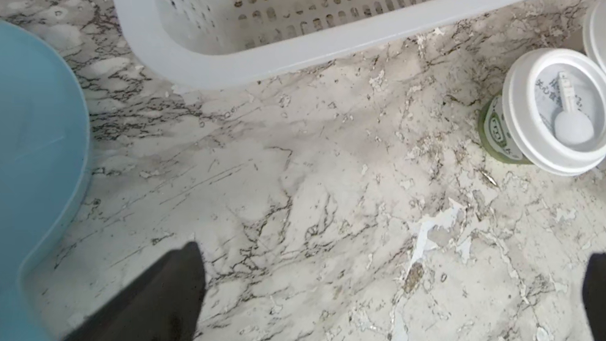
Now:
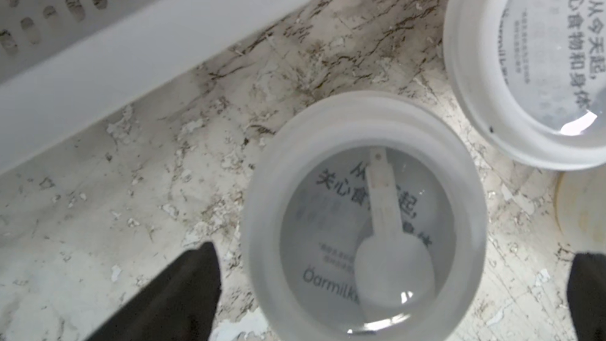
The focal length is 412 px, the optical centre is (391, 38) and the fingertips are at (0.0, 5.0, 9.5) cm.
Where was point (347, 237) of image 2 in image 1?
[552, 110]
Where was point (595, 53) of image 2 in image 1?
out of view
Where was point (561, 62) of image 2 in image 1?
out of view
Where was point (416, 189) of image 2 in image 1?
[580, 94]
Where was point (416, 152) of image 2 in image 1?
[583, 72]
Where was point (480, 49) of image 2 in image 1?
[605, 35]
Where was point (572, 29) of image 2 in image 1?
out of view
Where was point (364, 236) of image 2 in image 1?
[557, 113]
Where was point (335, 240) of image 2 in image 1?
[544, 113]
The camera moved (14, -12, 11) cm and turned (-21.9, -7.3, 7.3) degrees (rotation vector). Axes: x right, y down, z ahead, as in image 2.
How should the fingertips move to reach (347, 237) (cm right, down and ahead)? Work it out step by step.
In image 1: (552, 110)
Lens distortion: small
With the camera's turn undone = (552, 110) rotated by (21.9, 7.3, -7.3) degrees = (618, -76)
Shift in y = -76 − 237 = -313 px
Pixels from centre = -76 − 38 = -114 px
Depth = (focal length × move down − pixels from centre × move ahead) ÷ shift = (412 × (-12) − (-114) × 11) ÷ (-313) = (-4944 − (-1254)) ÷ (-313) = -3690 ÷ (-313) = 11.8 cm
Right of the camera ≈ -1.3 cm
Down from the camera ≈ 5.3 cm
Offset = (right, down, depth) − fingertips = (-1.3, 5.3, 11.8) − (0.0, 5.0, 9.5) = (-1.3, 0.3, 2.3) cm
If I closed now, would that point be between the fingertips? no
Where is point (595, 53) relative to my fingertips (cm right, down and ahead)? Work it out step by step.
In image 1: out of view, so can't triangulate
Depth by eye ≈ 12.2 cm
Right of the camera = (x − centre x) × depth ÷ focal length = (595 − 391) × 12.2 ÷ 412 = 6.0 cm
Down from the camera = (y − centre y) × depth ÷ focal length = (53 − 38) × 12.2 ÷ 412 = 0.4 cm
Offset = (right, down, depth) − fingertips = (6.0, 0.4, 12.2) − (0.0, 5.0, 9.5) = (6.0, -4.6, 2.7) cm
If I closed now, would that point be between the fingertips? no
